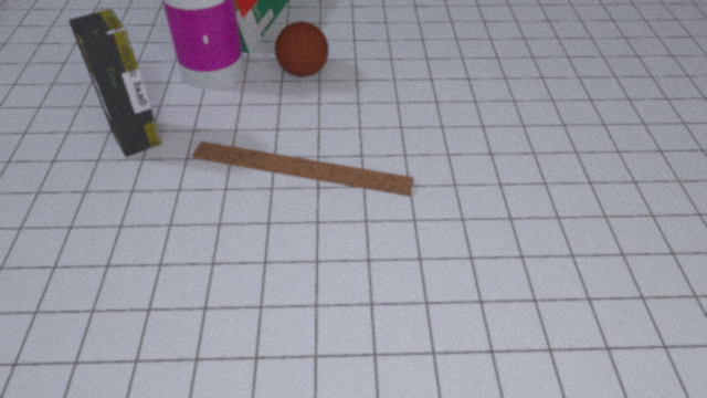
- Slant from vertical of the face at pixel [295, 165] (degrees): 90
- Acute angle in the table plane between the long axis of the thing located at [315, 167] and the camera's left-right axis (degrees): 13
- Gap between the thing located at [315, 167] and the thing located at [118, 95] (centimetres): 2.5
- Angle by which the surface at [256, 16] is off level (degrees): 76
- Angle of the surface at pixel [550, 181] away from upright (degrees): 90
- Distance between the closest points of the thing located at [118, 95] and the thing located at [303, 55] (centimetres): 10.0
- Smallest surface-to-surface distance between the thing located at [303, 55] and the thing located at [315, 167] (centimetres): 7.8
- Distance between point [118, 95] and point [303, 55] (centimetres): 12.9
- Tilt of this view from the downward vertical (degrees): 43
